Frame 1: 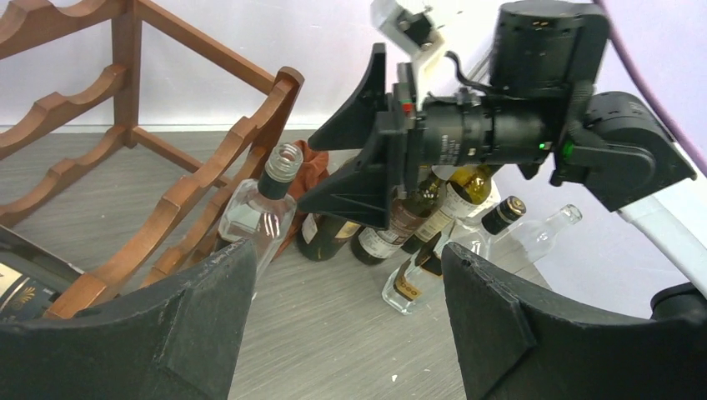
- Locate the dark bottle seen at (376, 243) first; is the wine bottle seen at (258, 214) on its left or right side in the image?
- Left
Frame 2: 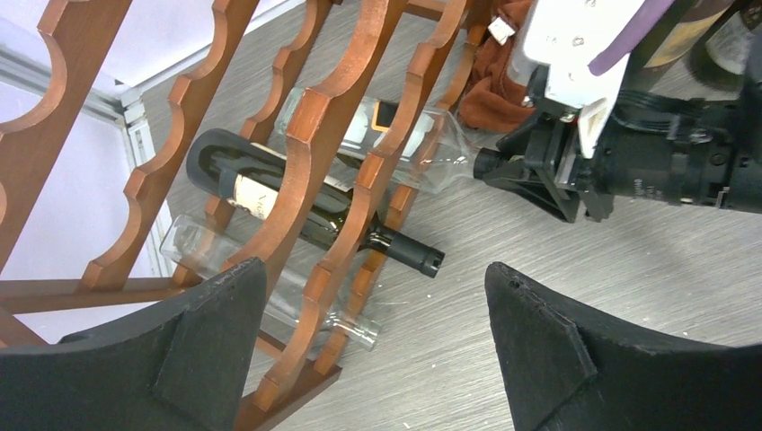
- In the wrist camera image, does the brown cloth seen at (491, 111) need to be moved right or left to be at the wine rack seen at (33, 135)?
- Left
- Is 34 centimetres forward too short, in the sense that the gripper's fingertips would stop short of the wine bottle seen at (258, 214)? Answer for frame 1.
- No
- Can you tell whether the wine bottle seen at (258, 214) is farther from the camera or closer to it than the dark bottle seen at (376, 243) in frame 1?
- Closer
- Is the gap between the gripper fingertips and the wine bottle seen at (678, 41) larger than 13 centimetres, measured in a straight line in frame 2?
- Yes
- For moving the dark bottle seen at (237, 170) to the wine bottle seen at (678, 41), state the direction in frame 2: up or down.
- Up
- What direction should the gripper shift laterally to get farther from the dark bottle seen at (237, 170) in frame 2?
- Right
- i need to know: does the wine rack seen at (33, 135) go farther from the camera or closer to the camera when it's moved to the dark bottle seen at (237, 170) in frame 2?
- Farther
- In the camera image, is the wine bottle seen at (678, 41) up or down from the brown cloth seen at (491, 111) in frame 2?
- Up
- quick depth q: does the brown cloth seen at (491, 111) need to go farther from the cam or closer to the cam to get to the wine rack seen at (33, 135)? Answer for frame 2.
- Closer
